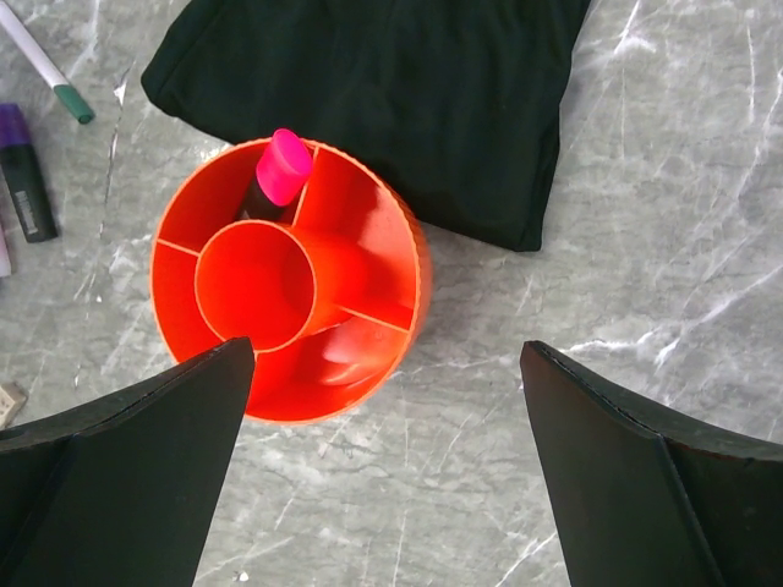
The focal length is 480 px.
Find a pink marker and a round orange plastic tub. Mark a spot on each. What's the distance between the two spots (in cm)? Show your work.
Pink marker: pixel (284, 168), depth: about 22.8 cm
Round orange plastic tub: pixel (327, 286), depth: about 23.1 cm
Offset across the image: about 6.0 cm
Depth offset = 23.1 - 22.8 = 0.3 cm
Straight-line distance = sqrt(offset across the image^2 + depth offset^2) = sqrt(6.0^2 + 0.3^2) = 6.0 cm
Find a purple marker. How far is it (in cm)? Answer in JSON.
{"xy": [20, 165], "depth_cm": 36.4}
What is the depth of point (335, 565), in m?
0.357
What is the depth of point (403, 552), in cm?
34.7
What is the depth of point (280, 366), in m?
0.292
